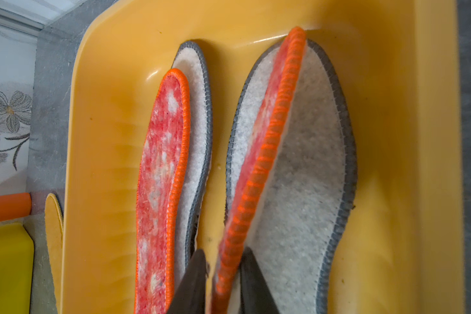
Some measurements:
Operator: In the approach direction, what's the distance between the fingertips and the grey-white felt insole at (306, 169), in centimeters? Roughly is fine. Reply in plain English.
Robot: Ignoring sideways offset, the grey-white felt insole at (306, 169) is ahead of the fingertips along the gripper's axis by 4 cm.
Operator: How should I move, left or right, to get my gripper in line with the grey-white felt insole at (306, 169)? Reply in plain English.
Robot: Relative to the end effector, the grey-white felt insole at (306, 169) falls on the right.
